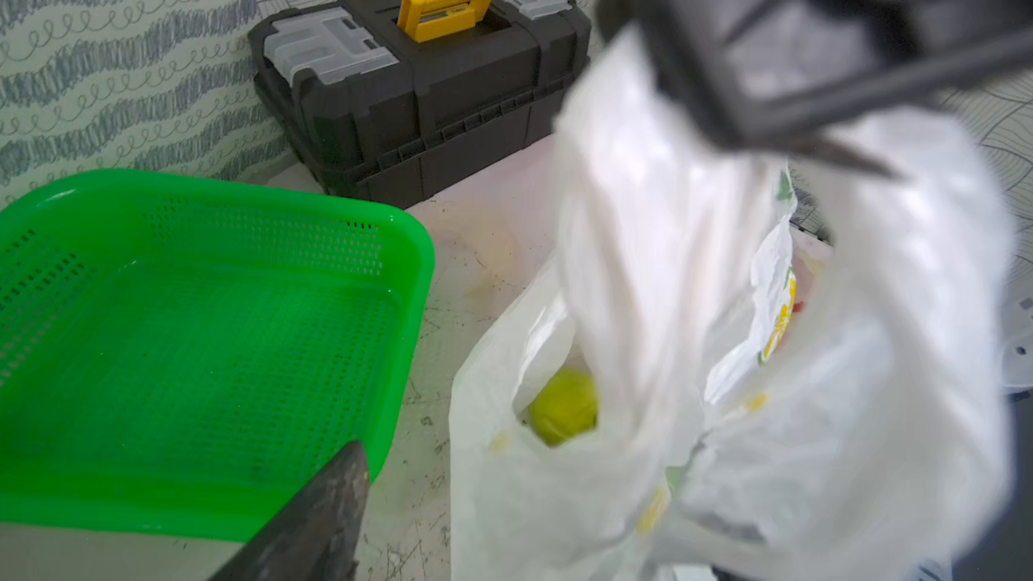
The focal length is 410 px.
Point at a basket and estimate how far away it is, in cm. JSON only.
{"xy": [193, 320], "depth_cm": 41.1}
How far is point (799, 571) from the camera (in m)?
0.061
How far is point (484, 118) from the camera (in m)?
0.518
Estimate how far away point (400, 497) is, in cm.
35.1
